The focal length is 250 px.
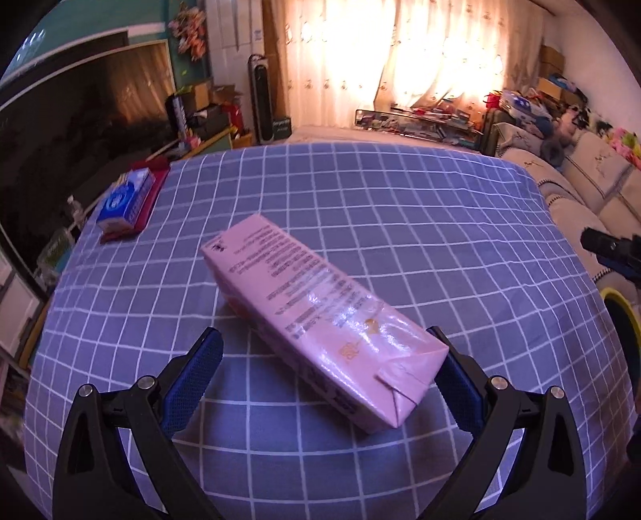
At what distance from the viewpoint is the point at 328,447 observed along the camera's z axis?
84mm

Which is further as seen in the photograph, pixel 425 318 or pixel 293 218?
pixel 293 218

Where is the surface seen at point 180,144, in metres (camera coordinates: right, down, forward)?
(-0.953, -0.830, 1.367)

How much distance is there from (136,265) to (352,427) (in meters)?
0.187

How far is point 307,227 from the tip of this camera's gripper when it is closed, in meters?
0.080

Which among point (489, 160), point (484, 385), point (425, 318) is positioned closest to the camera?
point (484, 385)

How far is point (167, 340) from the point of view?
117mm

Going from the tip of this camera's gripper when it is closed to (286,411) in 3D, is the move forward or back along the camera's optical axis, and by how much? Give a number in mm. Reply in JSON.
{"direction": "back", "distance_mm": 35}

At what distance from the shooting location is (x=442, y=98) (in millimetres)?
1877

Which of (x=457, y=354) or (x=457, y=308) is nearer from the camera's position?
(x=457, y=354)

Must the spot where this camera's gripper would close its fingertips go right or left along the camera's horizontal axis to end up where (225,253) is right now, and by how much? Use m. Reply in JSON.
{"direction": "left", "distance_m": 0.039}

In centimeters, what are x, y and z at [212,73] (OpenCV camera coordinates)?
(-96.0, -172.7, 157.7)

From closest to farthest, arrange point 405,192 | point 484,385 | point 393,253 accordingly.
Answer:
point 484,385, point 393,253, point 405,192

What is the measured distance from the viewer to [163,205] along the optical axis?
0.689ft

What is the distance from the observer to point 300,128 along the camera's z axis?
219.1 centimetres

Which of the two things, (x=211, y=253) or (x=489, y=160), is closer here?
(x=211, y=253)

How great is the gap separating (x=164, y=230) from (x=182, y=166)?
0.101 m

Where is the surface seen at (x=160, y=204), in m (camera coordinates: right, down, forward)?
(-0.163, -0.061, 0.212)

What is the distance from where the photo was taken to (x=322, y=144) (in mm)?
242

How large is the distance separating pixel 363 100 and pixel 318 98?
1.550ft

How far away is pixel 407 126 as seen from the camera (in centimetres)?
195.7

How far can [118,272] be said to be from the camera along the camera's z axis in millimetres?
153

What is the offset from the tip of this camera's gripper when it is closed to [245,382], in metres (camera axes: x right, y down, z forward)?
(-0.034, 0.022, -0.026)

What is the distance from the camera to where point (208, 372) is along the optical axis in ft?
0.293

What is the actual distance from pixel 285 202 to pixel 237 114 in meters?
2.114

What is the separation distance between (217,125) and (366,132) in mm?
1323

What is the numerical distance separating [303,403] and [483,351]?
0.329 feet
